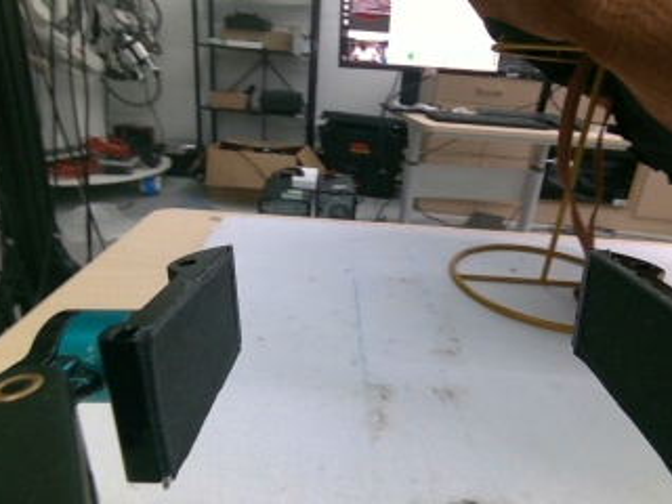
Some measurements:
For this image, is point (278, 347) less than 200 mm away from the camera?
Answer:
No
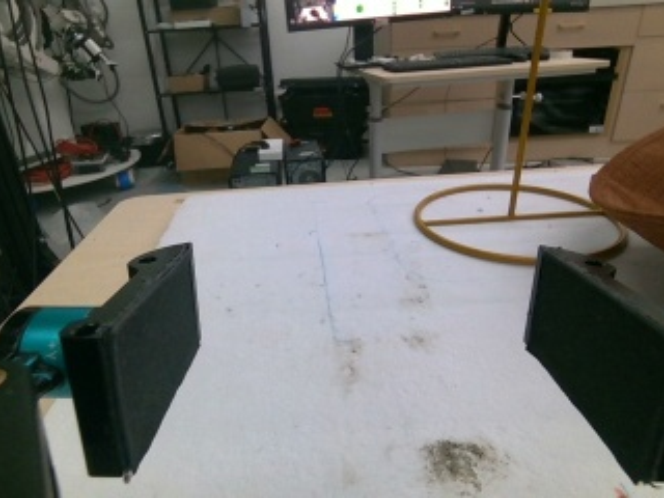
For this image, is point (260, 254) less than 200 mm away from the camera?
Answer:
No
